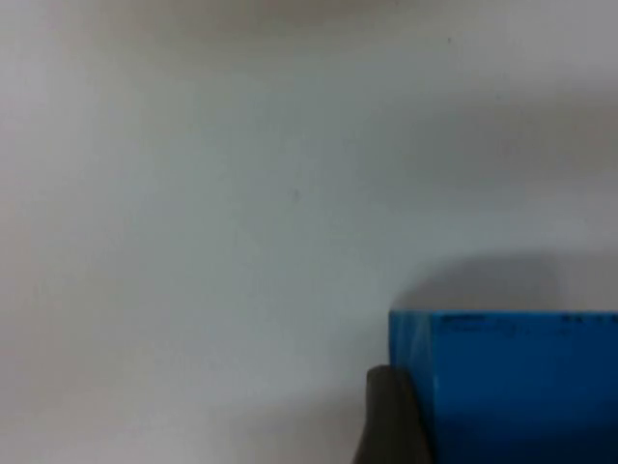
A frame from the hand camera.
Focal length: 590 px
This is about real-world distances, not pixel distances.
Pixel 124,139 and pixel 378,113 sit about 6.6cm from each other.
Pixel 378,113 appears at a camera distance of 15.4cm.
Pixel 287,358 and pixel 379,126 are 6.4cm apart.
